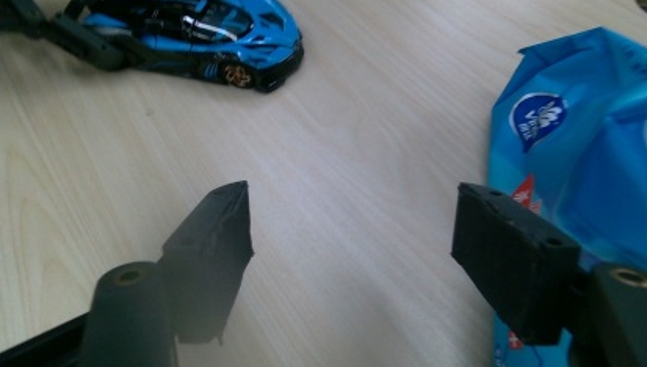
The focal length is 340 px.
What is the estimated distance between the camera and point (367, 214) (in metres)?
0.179

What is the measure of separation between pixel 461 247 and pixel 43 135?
0.799ft

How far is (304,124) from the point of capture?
8.22 inches

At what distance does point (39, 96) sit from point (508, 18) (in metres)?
0.336

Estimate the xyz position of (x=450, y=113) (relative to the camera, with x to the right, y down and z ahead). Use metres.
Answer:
(0.079, -0.043, 0.212)

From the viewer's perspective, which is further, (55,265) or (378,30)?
(378,30)

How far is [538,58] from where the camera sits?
0.178m

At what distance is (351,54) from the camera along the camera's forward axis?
23.9cm

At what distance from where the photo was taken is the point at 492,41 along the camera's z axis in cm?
24.3

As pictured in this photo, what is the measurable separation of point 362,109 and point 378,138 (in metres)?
0.025

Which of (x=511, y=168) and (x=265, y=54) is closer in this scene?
(x=511, y=168)

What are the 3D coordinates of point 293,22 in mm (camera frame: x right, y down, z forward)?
(-20, -108, 229)

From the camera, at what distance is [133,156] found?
0.651ft

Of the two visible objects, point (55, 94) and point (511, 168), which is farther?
point (55, 94)

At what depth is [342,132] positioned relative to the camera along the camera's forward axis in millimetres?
205

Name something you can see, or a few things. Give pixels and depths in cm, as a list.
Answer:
- packet (586, 138): 12.7 cm
- car (202, 32): 21.3 cm

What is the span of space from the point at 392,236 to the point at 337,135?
6.9 centimetres

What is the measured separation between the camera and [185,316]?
6.8 centimetres
